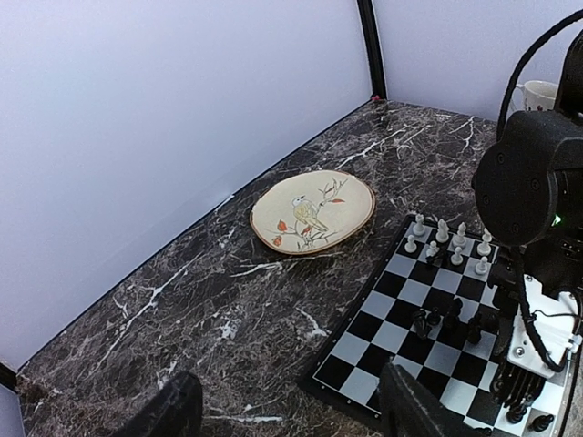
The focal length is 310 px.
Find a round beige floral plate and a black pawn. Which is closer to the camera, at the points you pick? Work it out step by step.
Round beige floral plate: pixel (312, 209), depth ≈ 51.2 cm
Black pawn: pixel (434, 318), depth ≈ 30.2 cm
Compare the depths: 30.2 < 51.2
Closer: black pawn
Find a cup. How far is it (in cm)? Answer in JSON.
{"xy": [537, 91], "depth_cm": 41.3}
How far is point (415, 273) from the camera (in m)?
0.358
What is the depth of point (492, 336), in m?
0.265
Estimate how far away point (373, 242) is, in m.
0.439
